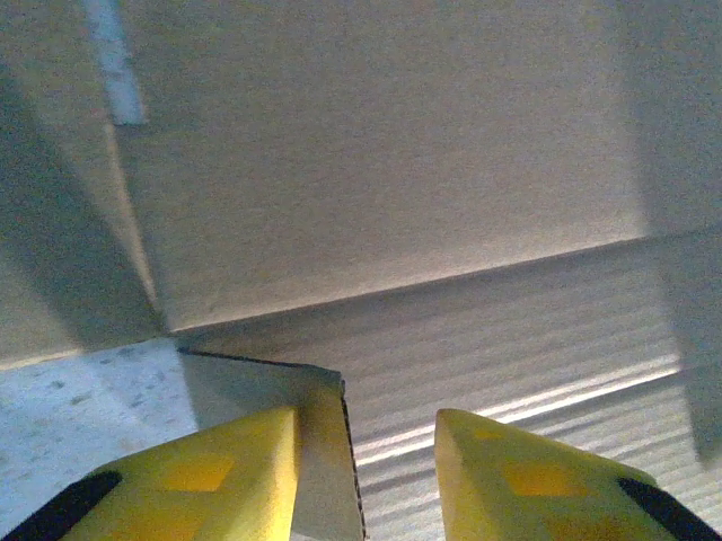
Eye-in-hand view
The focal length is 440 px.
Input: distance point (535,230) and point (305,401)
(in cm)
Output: 8.2 cm
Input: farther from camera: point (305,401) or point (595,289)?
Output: point (595,289)
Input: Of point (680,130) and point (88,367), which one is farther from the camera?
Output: point (680,130)
